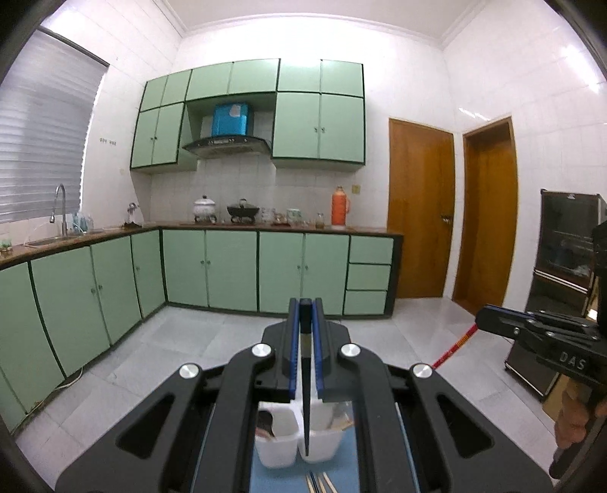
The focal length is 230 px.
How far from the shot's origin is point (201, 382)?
62 millimetres

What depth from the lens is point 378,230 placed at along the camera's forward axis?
2082 millimetres

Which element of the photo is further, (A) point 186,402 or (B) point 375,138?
(B) point 375,138

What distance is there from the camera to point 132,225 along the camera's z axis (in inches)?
59.23

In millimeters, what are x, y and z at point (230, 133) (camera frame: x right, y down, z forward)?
(-684, -1070, 1889)

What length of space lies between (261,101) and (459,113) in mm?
2319

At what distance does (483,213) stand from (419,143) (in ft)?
3.480

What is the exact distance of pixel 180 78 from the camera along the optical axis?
161.4 cm

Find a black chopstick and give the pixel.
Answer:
(306, 409)

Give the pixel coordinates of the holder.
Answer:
[280,452]

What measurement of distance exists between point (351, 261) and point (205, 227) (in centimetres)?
123.2

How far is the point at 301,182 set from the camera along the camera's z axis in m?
2.263

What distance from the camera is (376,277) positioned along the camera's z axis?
1.870m

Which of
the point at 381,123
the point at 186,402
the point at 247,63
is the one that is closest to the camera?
the point at 186,402

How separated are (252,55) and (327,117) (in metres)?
1.414

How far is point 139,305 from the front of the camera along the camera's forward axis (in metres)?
1.471

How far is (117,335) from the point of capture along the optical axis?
1.141 meters

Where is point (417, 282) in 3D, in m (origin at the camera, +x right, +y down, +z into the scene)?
(1.299, 0.383, 2.460)

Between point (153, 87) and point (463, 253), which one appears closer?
point (153, 87)
